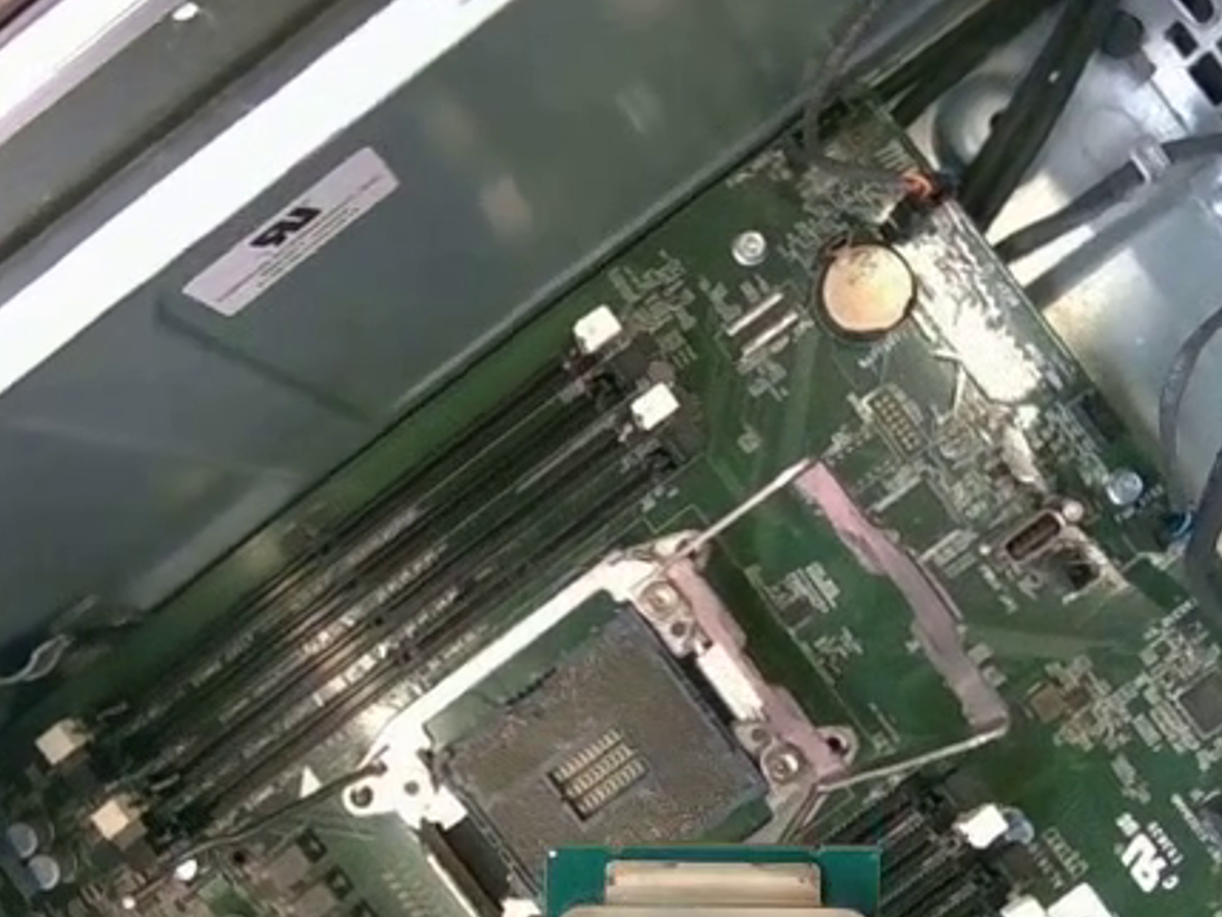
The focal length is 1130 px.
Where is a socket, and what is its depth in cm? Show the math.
Pixel: (593, 764)
Edge pixels: (493, 826), (702, 687)
Size in pixels = sqrt((702 - 493)**2 + (826 - 687)**2) = 251 px
Actual size ~ 5.7 cm
Distance from the camera = focal length * actual size / size in pixels = 1130 * 5.7 / 251 = 25.7 cm
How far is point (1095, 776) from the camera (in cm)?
26.0
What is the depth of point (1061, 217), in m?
0.269
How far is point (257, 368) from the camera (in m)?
0.181
